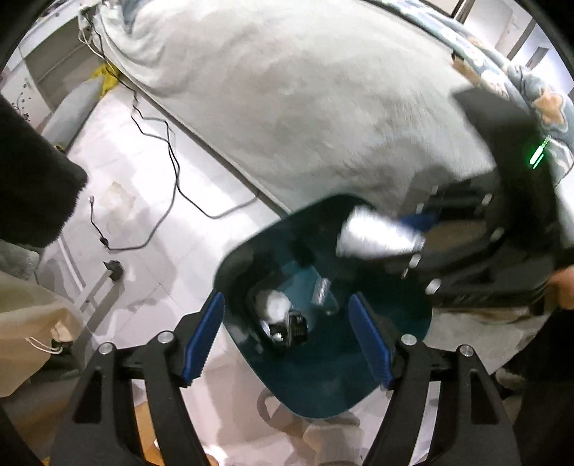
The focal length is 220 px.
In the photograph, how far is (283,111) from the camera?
253 mm

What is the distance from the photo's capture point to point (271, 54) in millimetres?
204

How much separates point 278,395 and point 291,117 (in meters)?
0.318

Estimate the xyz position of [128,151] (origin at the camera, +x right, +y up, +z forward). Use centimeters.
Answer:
(-51.6, 28.4, 54.7)

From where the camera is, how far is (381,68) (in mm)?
159

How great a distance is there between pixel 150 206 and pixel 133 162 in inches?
7.63

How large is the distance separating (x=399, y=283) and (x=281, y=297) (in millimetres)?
249

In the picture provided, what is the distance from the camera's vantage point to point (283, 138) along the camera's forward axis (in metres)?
0.290

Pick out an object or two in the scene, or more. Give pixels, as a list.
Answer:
- loose black cable (169, 151)

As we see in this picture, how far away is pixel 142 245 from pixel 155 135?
37.3 centimetres

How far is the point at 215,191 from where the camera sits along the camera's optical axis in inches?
21.30

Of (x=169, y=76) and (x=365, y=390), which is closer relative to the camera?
(x=365, y=390)

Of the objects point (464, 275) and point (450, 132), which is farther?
point (450, 132)

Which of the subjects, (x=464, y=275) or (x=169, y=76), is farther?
(x=169, y=76)

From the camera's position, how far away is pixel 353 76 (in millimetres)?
174

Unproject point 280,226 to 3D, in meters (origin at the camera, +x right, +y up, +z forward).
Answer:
(-0.006, 0.012, 0.243)

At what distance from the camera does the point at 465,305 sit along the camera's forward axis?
0.082 m

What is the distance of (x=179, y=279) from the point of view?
465 mm
